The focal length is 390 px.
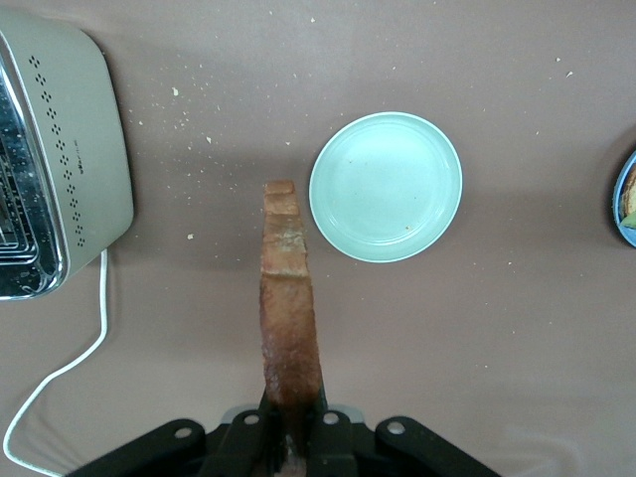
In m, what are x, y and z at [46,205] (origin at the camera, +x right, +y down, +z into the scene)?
(-0.231, -0.032, 0.320)

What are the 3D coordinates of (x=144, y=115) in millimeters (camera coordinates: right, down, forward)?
(-214, -154, 463)

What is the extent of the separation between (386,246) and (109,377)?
479 mm

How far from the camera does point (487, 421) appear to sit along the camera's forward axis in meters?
0.693

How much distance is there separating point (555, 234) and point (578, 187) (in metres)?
0.072

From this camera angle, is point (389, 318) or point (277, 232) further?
point (389, 318)

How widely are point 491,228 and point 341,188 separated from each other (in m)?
0.227

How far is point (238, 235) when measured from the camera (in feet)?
1.736

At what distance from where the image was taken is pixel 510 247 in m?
0.562

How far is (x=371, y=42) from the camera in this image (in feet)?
1.471

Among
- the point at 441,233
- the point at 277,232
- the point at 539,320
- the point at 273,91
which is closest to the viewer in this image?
the point at 277,232

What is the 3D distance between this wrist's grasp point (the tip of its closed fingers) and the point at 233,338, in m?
0.454

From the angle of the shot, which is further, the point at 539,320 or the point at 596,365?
the point at 596,365

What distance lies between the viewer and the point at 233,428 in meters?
0.112

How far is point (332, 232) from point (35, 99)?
13.41 inches

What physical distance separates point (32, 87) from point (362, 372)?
0.557m

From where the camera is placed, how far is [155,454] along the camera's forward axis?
0.098m

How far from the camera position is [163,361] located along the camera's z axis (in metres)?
0.602

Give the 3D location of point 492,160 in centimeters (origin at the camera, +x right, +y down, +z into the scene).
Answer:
(22.8, -11.0, 51.1)

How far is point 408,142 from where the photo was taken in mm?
487

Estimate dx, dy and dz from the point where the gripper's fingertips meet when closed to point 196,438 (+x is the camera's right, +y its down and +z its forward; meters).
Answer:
(-0.025, -0.007, -0.057)

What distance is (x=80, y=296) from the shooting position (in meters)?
0.550

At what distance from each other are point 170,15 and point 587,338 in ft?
2.514

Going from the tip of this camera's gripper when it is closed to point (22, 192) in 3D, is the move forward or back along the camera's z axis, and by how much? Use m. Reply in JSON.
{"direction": "forward", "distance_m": 0.146}

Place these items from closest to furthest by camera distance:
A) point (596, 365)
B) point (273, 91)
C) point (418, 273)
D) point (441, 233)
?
point (273, 91) → point (441, 233) → point (418, 273) → point (596, 365)

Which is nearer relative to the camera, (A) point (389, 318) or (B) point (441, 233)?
(B) point (441, 233)

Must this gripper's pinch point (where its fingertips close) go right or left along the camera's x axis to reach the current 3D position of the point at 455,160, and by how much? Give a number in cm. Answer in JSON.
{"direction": "right", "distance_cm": 18.1}
